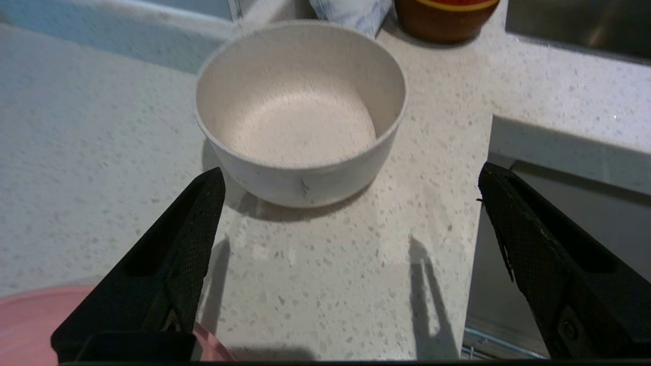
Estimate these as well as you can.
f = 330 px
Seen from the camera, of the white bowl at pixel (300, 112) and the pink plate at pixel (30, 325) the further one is the white bowl.
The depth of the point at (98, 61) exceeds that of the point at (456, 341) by 118 mm.
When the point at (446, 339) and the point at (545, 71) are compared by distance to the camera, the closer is the point at (446, 339).
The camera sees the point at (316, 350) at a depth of 154 mm.
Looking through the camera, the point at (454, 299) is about 163 mm away.
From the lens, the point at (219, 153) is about 158 mm away.
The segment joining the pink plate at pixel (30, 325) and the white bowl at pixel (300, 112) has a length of 182 mm.
